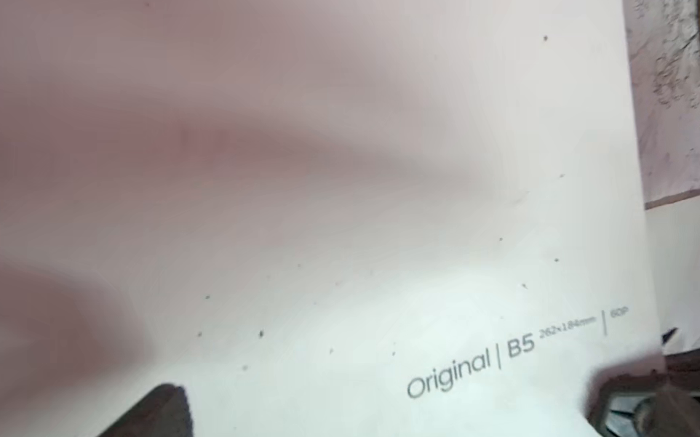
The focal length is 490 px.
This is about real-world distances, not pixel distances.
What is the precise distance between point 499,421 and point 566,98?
91 mm

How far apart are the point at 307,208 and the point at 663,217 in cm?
38.9

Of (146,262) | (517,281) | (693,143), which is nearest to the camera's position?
(146,262)

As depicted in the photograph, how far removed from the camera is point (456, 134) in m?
0.128

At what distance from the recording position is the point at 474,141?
13.0 cm

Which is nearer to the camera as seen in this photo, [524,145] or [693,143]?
[524,145]

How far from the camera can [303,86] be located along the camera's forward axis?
120 millimetres

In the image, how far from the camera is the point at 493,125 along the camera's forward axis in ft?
0.428

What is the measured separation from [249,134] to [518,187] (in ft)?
0.243

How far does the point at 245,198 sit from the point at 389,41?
5.1 centimetres

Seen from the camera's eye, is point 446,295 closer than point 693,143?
Yes

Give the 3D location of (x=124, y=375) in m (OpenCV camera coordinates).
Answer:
(-0.047, 0.030, 0.121)

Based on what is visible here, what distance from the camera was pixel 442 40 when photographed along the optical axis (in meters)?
0.124

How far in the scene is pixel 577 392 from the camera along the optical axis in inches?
6.00

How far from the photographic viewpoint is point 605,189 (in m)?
0.142

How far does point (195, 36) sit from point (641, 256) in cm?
14.3

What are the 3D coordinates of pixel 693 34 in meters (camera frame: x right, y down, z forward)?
(0.325, -0.161, 0.402)

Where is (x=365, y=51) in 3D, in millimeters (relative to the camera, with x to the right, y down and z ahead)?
(4, -40, 122)

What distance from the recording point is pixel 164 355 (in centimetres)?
12.2

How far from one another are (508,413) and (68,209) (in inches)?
4.87

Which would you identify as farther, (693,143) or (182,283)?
(693,143)

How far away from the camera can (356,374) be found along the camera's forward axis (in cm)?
13.5

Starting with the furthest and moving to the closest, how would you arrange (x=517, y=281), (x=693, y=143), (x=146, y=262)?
(x=693, y=143) → (x=517, y=281) → (x=146, y=262)
